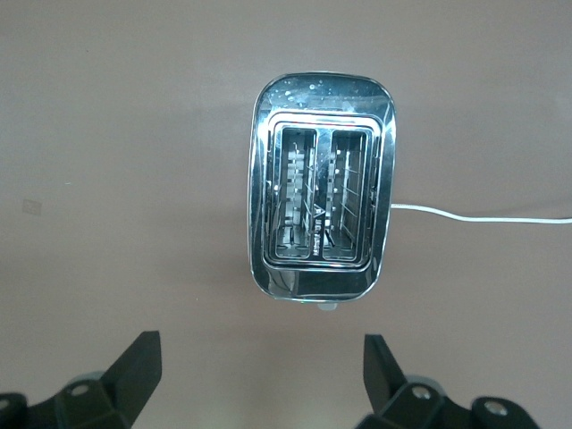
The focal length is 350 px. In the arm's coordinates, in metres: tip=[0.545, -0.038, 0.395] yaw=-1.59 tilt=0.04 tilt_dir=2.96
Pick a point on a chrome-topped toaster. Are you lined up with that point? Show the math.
Chrome-topped toaster: at (319, 210)
Spot straight below the gripper: (277, 239)
Gap right in the image ≈ 0.045 m
Gap up in the image ≈ 0.033 m
Image right, in the arm's axes = (cos(yaw), sin(yaw)) = (cos(-1.59), sin(-1.59)) = (-0.019, -1.000)
Image up, in the arm's axes = (-sin(yaw), cos(yaw)) = (1.000, -0.019)
Move = gap right × image right + gap up × image up = 0.045 × (-0.019, -1.000) + 0.033 × (1.000, -0.019) = (0.032, -0.046) m
Target = tip + move = (0.545, -0.038) + (0.032, -0.046) = (0.577, -0.084) m
Distance to move = √(0.032² + (-0.046)²) = 0.056 m
Lined up (within 0.02 m)? 0.056 ≥ 0.02, so no
